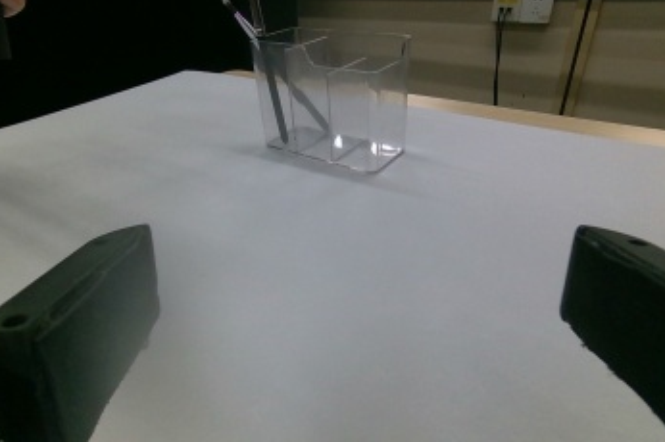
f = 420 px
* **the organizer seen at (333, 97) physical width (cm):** 13.4
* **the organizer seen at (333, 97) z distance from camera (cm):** 33.1
